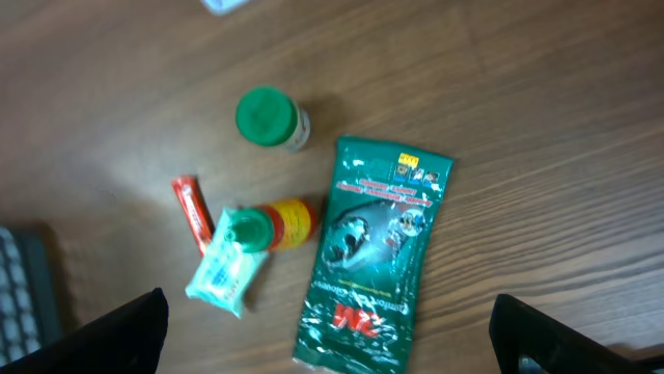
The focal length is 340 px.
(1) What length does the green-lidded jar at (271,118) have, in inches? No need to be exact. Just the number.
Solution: 4
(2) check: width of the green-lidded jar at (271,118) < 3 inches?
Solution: Yes.
